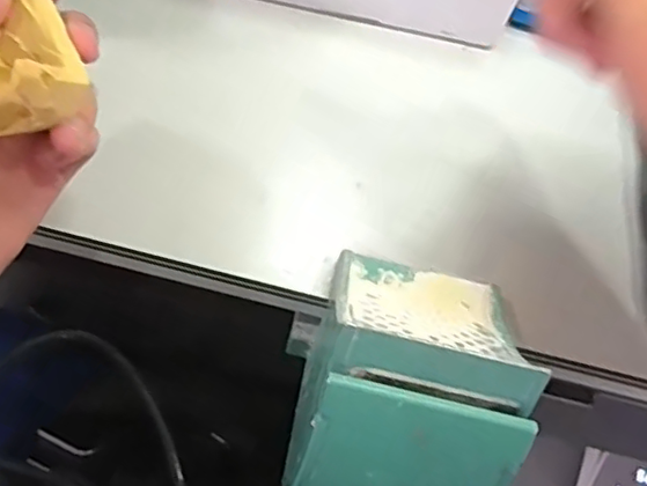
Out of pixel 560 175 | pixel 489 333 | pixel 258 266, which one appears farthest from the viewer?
pixel 560 175

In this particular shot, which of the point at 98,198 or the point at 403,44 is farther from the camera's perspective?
the point at 403,44

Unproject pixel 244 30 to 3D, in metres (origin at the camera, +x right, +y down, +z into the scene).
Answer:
(-0.045, -0.120, 0.377)

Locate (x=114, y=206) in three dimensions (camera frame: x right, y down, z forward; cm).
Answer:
(-10.3, -1.8, 32.3)

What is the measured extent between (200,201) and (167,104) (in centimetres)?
5.8

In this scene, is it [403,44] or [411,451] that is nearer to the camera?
[411,451]

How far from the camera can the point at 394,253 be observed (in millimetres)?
350

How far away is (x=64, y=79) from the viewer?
8.82 inches

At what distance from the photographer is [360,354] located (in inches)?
9.89

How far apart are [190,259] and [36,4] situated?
0.137 m

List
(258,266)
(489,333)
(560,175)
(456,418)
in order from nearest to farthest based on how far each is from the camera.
(456,418)
(489,333)
(258,266)
(560,175)

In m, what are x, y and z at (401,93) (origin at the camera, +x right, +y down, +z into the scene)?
(0.042, -0.084, 0.383)

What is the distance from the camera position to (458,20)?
39.9 centimetres

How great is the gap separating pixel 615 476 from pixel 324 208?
2.263ft

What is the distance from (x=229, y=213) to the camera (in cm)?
34.1

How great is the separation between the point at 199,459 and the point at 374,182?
0.221 meters

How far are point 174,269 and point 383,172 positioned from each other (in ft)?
0.399

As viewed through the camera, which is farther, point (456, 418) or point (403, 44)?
point (403, 44)

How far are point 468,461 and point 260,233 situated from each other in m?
0.143

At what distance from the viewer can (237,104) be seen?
363 mm

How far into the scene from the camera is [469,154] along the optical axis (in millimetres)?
374

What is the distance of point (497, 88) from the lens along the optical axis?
38.8cm

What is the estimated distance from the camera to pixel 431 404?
0.248 metres
